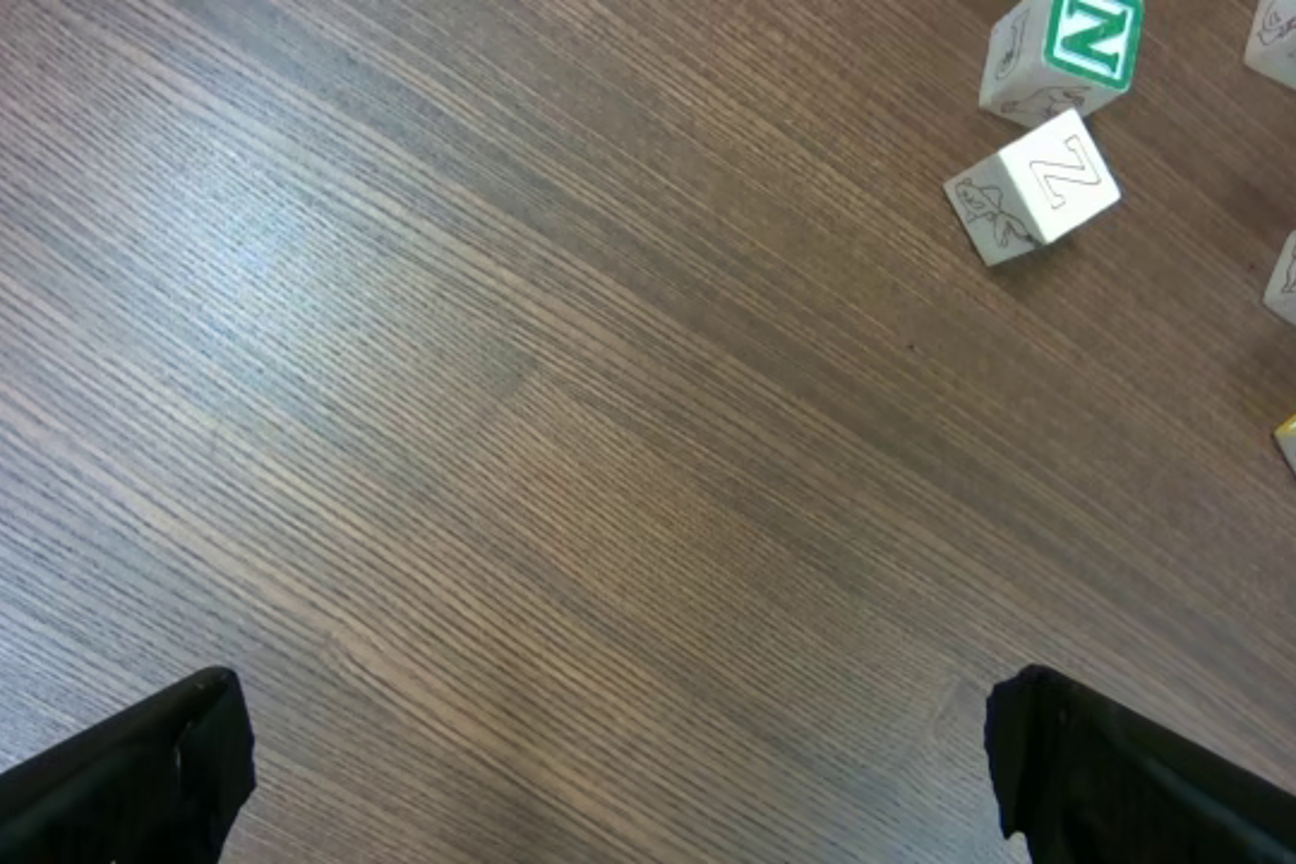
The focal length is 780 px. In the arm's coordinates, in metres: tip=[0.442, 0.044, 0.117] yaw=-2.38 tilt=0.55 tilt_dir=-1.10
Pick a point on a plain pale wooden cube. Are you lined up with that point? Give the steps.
Plain pale wooden cube: at (1040, 188)
Going straight down, the gripper lands at: (551, 580)
Offset right in the picture ≈ 0.137 m
Offset up in the picture ≈ 0.114 m
Picture right, in the arm's axes = (cos(yaw), sin(yaw)) = (cos(-2.38), sin(-2.38)) = (-0.724, -0.690)
Picture up, in the arm's axes = (-sin(yaw), cos(yaw)) = (0.690, -0.724)
Move = offset right × picture right + offset up × picture up = 0.137 × (-0.724, -0.690) + 0.114 × (0.690, -0.724) = (-0.021, -0.177) m
Goal = tip + move = (0.442, 0.044) + (-0.021, -0.177) = (0.421, -0.133) m
Distance to move = √((-0.021)² + (-0.177)²) = 0.178 m
Lined up (within 0.02 m)? 0.178 ≥ 0.02, so no
